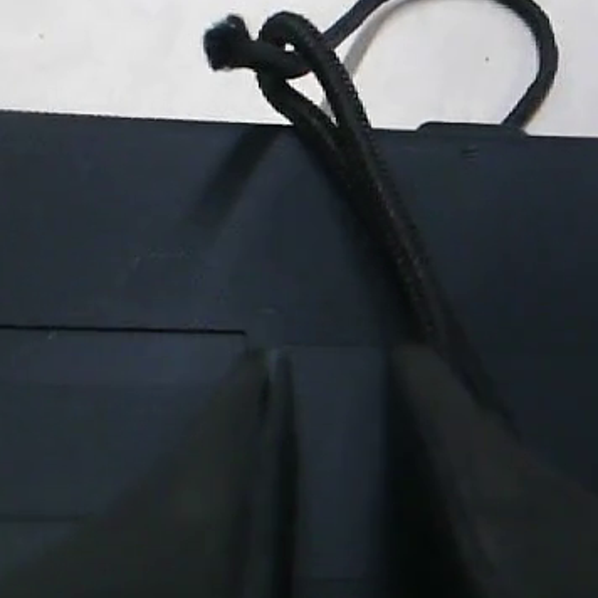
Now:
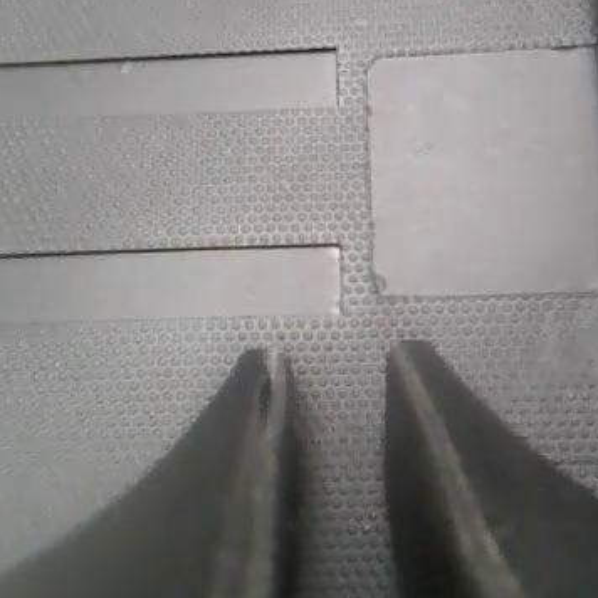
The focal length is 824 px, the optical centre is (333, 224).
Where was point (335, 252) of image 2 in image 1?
hidden
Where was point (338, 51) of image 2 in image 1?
[248, 334]
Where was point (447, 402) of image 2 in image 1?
on the gripper
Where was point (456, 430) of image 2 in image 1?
on the gripper
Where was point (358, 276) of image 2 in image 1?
hidden
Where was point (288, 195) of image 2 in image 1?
hidden
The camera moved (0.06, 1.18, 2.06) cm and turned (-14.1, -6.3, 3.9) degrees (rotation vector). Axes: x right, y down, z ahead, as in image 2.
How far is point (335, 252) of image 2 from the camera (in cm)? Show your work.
Match in image 1: hidden, so can't triangulate
Depth by eye ≈ 13.3 cm
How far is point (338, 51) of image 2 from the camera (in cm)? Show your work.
Match in image 1: (248, 334)
Lens distortion: small
Corrected for the turn = (248, 334) rotated by (14.1, 6.3, -3.9) degrees = (340, 132)
Disparity in y = 132 - 51 = 81 px
Pixels from centre = 132 - 224 = -92 px
Depth = (focal length * move down - pixels from centre * move ahead) / disparity = (824 * 1.18 - (-92) * 2.06) / 81 = (972.32 - (-189.52)) / 81 = 1161.84 / 81 = 14.3 cm
